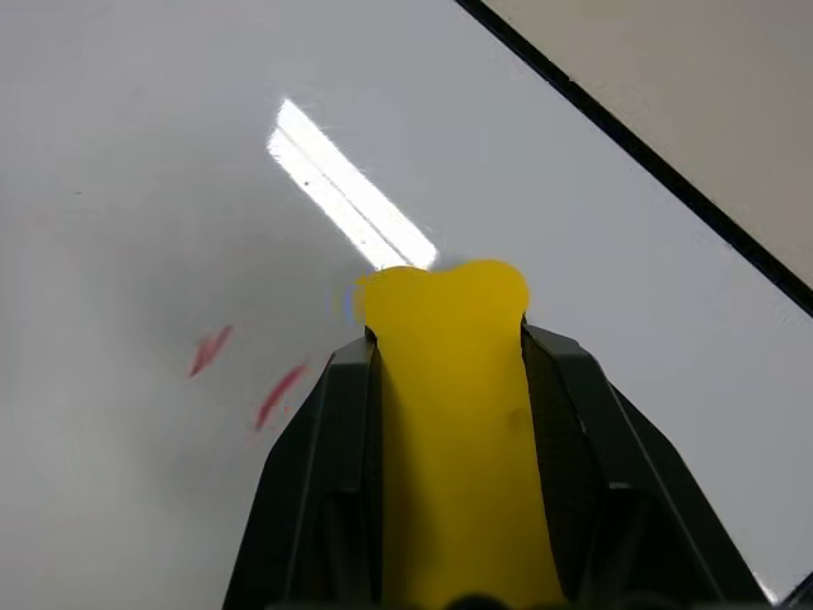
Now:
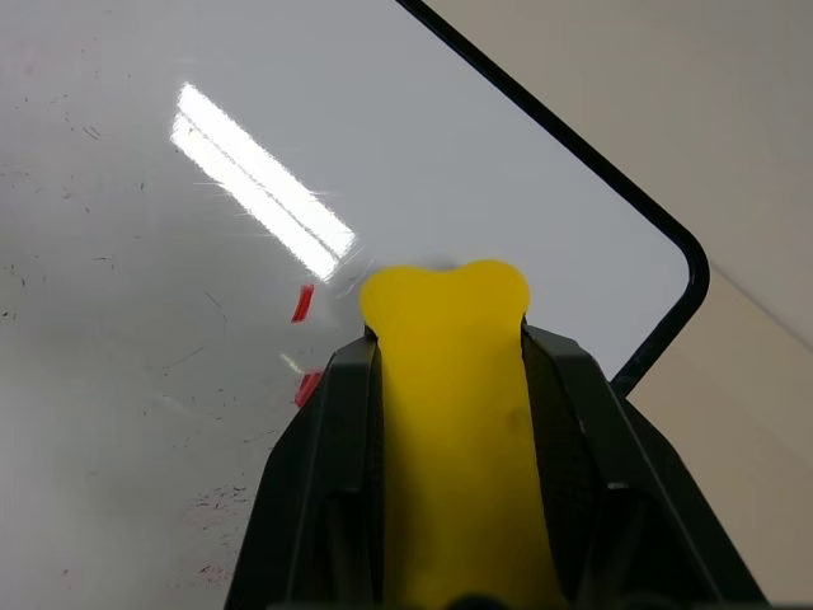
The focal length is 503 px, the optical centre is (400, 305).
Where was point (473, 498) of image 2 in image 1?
moved
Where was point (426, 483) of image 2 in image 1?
moved
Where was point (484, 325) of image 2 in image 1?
moved
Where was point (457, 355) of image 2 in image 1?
moved
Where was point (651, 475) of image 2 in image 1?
on the gripper
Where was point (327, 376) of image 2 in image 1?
on the gripper
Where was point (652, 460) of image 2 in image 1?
on the gripper
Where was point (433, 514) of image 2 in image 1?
moved
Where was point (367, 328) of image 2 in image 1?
on the gripper
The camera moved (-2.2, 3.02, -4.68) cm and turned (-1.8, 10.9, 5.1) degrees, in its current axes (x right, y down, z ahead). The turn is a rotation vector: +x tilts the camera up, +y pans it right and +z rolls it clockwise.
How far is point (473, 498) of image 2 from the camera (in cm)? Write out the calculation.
Match in image 1: it moved, so can't triangulate
Depth by eye ≈ 8.3 cm
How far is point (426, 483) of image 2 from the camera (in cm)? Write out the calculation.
Match in image 1: it moved, so can't triangulate
Depth by eye ≈ 8.5 cm
